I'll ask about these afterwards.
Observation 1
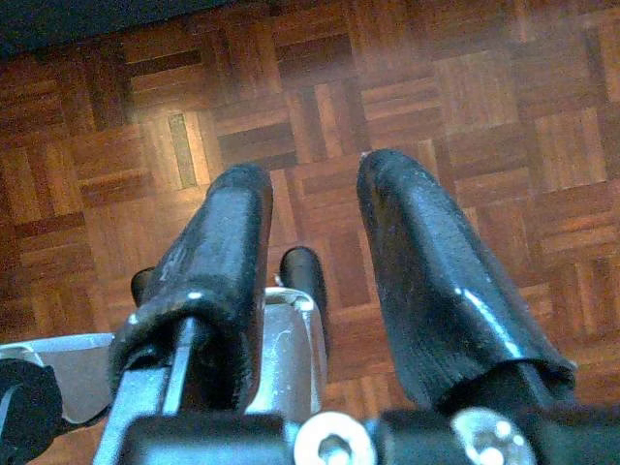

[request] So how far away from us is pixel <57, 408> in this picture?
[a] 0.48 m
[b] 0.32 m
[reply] b
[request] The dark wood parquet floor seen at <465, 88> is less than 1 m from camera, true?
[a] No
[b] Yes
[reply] b
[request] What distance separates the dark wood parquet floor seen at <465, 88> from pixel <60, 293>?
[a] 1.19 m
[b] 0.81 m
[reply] b
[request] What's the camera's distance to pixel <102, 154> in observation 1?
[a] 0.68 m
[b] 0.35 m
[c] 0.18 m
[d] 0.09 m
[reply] a
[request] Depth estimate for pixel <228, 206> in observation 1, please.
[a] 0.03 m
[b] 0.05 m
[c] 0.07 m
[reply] c
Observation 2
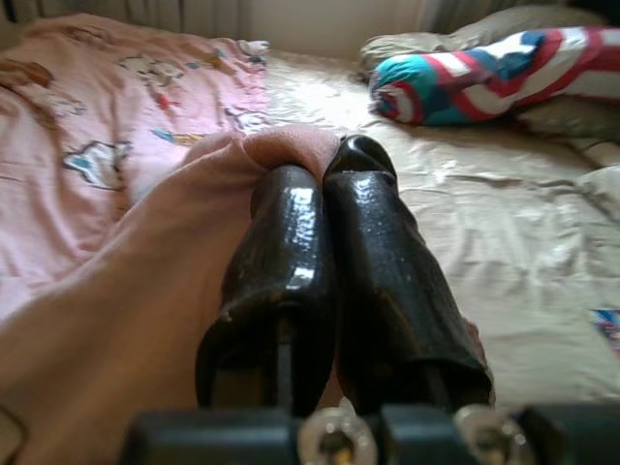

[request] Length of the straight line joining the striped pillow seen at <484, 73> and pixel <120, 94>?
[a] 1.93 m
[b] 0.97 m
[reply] b
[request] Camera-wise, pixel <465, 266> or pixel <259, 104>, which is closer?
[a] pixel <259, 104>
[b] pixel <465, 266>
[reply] b
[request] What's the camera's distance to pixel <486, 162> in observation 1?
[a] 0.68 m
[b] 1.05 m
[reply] a
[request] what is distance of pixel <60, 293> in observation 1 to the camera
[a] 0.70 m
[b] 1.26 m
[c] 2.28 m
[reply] a
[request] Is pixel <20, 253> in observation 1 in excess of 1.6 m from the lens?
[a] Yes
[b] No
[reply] b
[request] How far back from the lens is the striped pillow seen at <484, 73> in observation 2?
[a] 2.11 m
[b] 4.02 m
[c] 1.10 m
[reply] c
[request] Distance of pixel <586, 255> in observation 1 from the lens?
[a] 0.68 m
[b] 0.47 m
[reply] a
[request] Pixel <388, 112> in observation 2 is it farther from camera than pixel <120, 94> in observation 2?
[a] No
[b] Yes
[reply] b
